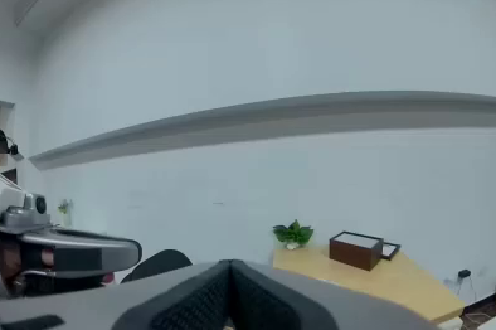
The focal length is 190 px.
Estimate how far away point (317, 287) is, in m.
0.074
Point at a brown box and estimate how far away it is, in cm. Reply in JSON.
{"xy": [360, 252], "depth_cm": 64.4}
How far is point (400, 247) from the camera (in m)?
0.698
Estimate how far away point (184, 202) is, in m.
1.162
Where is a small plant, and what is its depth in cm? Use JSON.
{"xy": [293, 237], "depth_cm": 93.1}
